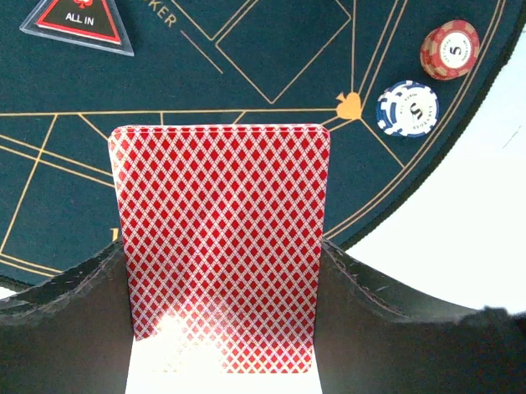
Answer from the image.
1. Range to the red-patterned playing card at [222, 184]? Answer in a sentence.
From where the picture was taken, the red-patterned playing card at [222, 184] is about 106 mm away.
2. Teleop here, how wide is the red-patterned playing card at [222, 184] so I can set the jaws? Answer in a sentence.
A grasp on the red-patterned playing card at [222, 184] requires a jaw opening of about 62 mm.
